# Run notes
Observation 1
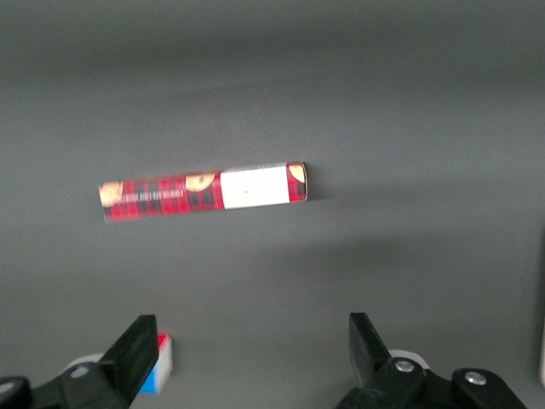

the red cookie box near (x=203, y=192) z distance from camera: 362 millimeters.
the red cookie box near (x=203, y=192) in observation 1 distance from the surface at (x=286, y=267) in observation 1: 170 millimeters.
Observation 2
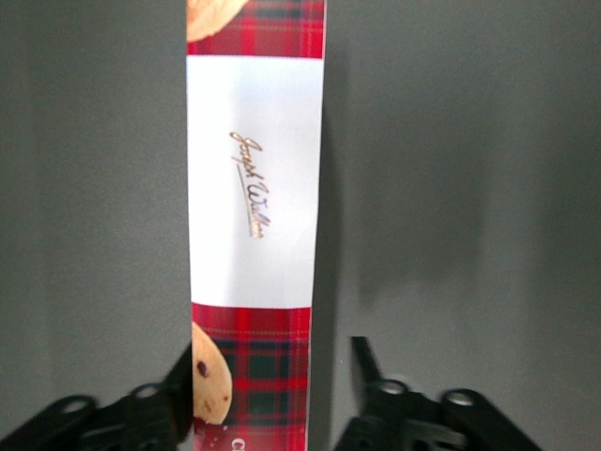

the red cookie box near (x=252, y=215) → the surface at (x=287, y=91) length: 36 millimeters.
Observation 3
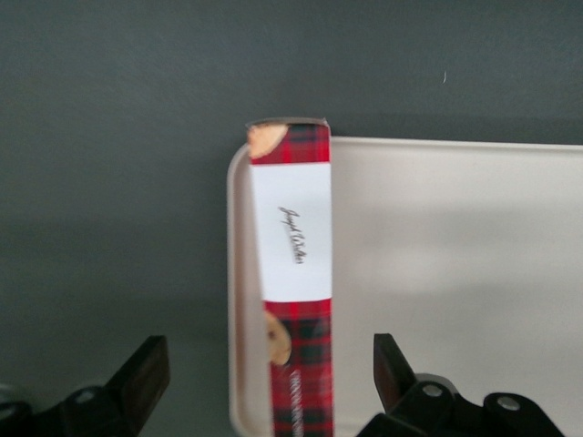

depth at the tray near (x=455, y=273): 255 millimeters.
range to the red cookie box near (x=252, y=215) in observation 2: 104 millimeters.
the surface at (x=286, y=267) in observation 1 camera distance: 462 millimeters.
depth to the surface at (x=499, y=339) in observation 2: 196 millimeters.
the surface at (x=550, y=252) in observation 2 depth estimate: 188 millimeters.
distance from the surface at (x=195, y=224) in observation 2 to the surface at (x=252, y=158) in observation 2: 25 millimeters.
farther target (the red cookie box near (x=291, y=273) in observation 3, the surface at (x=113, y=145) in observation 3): The surface at (x=113, y=145) in observation 3.
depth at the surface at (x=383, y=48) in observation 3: 226 millimeters.
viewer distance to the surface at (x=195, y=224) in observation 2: 106 millimeters.
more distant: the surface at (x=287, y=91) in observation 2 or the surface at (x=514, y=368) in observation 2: The surface at (x=514, y=368) in observation 2.
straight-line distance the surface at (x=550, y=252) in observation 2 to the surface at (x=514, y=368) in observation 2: 66 millimeters.
